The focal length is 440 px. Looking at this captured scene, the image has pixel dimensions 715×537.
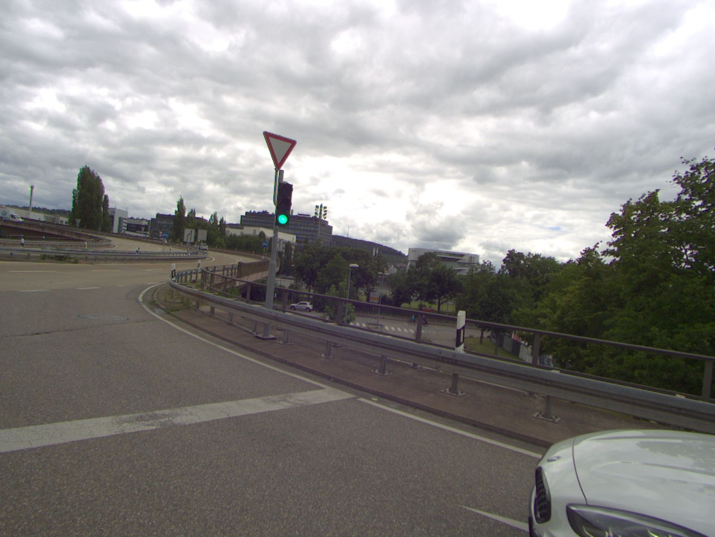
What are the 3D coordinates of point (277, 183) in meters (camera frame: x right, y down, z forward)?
(-1.76, -1.79, 9.74)

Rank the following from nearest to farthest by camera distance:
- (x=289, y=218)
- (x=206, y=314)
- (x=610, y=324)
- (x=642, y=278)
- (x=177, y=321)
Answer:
(x=289, y=218)
(x=177, y=321)
(x=206, y=314)
(x=642, y=278)
(x=610, y=324)

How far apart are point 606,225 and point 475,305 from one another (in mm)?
31405

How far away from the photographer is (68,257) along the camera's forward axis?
30.4 m

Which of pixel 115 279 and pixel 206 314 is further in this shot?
pixel 115 279

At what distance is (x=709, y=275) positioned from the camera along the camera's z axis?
14.2 m

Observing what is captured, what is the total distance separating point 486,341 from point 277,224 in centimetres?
6169

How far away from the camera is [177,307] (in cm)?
1342

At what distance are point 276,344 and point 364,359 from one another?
1920 mm

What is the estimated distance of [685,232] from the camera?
16362mm

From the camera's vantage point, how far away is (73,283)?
727 inches

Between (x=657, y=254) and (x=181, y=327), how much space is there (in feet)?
55.7

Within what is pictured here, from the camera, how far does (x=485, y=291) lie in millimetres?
53608

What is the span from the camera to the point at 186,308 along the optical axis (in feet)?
44.1

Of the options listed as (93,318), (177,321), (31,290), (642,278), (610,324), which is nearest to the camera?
(93,318)

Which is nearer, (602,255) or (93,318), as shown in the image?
(93,318)

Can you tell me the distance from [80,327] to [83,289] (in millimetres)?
9097

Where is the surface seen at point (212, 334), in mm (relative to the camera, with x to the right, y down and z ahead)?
(-3184, 1405, 9645)

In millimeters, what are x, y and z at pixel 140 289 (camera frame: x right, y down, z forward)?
(-9537, 885, 19227)

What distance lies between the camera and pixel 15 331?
7456 millimetres

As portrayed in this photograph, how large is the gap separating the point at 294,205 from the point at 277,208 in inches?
14.6

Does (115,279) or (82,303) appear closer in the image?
(82,303)

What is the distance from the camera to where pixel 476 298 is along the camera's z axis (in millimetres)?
60252
